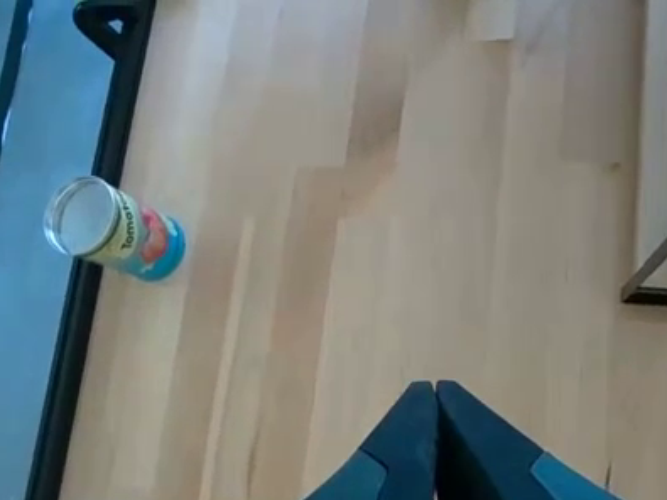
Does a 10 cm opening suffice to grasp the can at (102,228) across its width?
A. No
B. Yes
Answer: B.
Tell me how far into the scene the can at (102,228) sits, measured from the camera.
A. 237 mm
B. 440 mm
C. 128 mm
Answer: B.
